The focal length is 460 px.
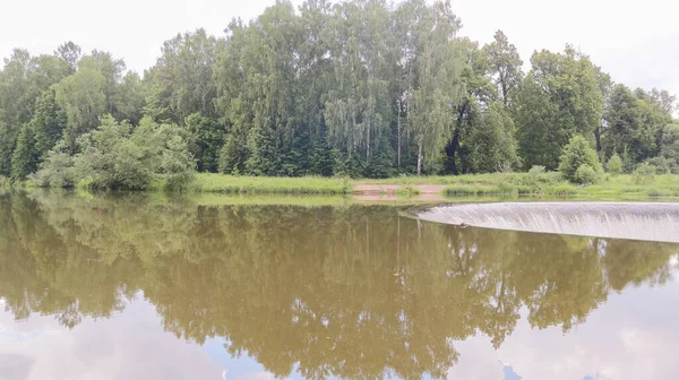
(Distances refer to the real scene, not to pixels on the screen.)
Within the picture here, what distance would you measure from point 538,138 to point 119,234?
114ft

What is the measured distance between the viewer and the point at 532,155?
39.6 m

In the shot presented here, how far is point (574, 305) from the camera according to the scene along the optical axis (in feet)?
26.6

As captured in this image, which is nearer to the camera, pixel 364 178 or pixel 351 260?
pixel 351 260

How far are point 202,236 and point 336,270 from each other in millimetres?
5888

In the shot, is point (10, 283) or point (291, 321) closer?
point (291, 321)

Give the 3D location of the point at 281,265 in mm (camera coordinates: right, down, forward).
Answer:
(-1344, 1735, 10531)

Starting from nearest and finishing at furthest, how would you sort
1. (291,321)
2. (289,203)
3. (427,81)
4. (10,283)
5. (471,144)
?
1. (291,321)
2. (10,283)
3. (289,203)
4. (427,81)
5. (471,144)

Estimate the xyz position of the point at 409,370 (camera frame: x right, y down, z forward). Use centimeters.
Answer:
(87, 225, 569)

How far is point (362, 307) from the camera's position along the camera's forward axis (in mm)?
7688

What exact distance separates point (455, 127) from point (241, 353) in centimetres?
3341

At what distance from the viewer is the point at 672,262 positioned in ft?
37.8

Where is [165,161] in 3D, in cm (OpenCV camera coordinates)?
(-1210, -201, 3183)

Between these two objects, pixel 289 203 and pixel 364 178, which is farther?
pixel 364 178

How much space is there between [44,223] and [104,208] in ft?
17.3

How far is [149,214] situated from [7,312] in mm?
13064

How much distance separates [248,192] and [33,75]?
31993 millimetres

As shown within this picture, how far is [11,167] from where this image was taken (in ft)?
155

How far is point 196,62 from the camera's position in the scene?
136 ft

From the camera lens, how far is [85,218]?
18.2 m

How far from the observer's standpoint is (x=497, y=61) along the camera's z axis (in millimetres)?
39625

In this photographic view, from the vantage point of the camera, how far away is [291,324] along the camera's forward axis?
6.84m

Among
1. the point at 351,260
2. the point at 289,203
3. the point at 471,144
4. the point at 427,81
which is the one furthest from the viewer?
the point at 471,144
